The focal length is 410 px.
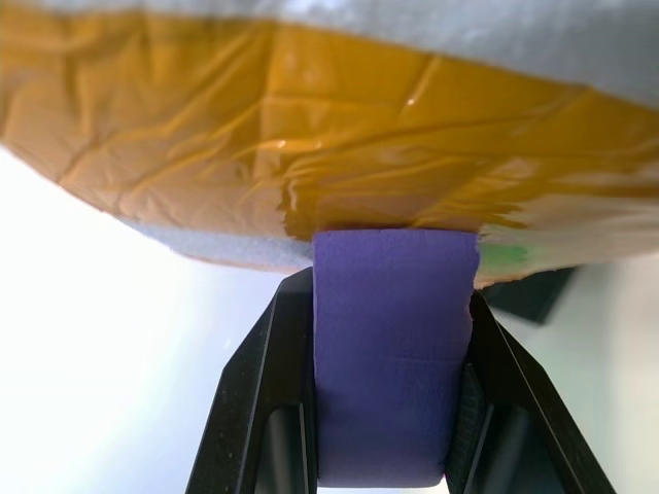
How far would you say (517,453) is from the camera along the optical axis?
60 mm

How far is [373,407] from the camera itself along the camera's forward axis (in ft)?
0.219

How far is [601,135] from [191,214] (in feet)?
0.212

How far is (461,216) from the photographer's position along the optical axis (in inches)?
2.44

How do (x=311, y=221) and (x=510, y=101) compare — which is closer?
(x=510, y=101)

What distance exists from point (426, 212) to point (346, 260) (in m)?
0.014

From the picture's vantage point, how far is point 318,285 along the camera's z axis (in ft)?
0.203

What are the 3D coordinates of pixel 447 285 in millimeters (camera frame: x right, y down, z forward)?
(18, 6, 62)

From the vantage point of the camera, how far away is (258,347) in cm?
6.7

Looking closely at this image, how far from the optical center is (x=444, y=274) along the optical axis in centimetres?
6.1

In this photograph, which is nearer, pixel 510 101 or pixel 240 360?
pixel 510 101

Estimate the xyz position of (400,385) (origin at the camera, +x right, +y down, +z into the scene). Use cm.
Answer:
(1.2, 2.2, 6.6)

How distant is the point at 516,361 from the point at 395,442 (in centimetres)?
2.4

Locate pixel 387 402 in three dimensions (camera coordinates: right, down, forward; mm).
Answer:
(10, 25, 67)

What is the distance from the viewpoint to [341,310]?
6.3cm

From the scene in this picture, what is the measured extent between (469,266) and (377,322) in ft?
0.054

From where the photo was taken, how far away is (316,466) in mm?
69

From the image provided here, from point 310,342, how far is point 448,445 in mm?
30

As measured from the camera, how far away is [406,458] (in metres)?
0.070

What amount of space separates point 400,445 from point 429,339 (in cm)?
2.0
